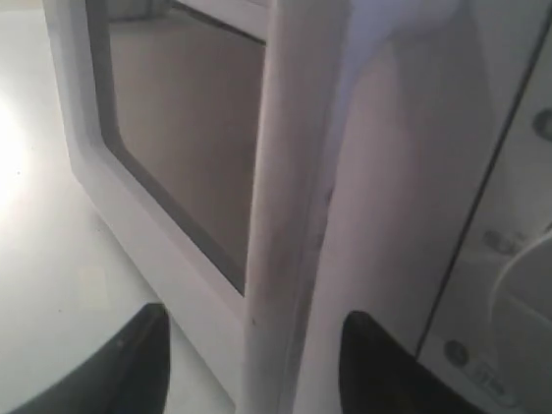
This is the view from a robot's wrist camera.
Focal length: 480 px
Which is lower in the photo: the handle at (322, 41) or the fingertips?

The fingertips.

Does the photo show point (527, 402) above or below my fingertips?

Below.

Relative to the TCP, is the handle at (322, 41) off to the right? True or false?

True.

